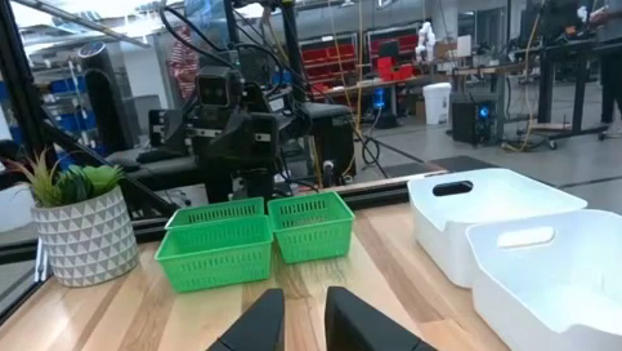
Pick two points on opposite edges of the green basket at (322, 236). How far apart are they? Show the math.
True size ≈ 10.7 cm
Edge pixels: (274, 232), (352, 221)
Size in the image = √((352 − 274)² + (232 − 221)²) = 79 px
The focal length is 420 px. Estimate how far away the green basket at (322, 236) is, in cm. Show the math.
Depth = focal length × true size ÷ size in the image = 420 × 10.7 ÷ 79 = 56.9 cm
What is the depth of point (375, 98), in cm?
434.1
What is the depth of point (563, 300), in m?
0.392
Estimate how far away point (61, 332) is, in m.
0.531
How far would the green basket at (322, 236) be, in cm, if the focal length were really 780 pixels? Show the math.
Depth = focal length × true size ÷ size in the image = 780 × 10.7 ÷ 79 = 105.6 cm
